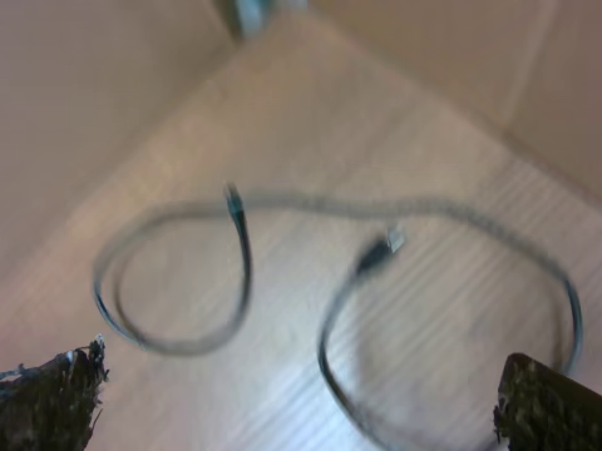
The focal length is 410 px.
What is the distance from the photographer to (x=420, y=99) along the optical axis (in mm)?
319

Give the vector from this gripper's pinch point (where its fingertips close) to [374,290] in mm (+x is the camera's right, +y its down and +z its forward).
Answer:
(52, 12, 195)

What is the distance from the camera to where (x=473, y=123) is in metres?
0.303

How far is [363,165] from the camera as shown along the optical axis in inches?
12.47

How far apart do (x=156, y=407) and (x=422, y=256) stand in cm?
22.8

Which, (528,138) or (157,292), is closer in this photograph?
(528,138)

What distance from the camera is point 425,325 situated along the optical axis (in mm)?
274

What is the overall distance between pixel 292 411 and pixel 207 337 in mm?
84

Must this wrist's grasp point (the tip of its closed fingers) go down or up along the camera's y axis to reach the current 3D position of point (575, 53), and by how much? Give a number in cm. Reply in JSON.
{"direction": "up", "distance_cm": 12.2}

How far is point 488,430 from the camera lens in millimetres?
249

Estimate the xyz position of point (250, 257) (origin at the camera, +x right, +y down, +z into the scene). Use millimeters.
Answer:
(-40, 25, 321)

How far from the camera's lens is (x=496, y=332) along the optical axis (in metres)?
0.262

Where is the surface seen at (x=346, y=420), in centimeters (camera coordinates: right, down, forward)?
(3.1, 13.0, 27.2)

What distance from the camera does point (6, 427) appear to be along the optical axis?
65 millimetres

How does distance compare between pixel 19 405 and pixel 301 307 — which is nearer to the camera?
pixel 19 405

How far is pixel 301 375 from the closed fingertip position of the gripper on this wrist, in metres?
0.205

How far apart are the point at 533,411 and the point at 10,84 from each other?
33.3cm

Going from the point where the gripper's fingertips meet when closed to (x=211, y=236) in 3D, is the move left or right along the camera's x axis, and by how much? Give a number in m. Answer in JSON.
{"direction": "left", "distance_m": 0.074}

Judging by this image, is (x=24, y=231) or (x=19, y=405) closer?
(x=19, y=405)

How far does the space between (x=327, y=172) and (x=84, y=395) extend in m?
0.259

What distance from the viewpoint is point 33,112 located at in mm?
292

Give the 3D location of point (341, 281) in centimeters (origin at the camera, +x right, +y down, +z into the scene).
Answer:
(3.0, 4.1, 29.7)

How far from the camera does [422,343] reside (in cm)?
27.2

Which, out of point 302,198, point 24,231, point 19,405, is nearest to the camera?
point 19,405

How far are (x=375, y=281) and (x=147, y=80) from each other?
24.7cm

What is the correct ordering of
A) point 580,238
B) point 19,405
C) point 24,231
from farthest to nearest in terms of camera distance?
point 24,231, point 580,238, point 19,405

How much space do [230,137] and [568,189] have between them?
0.264 m
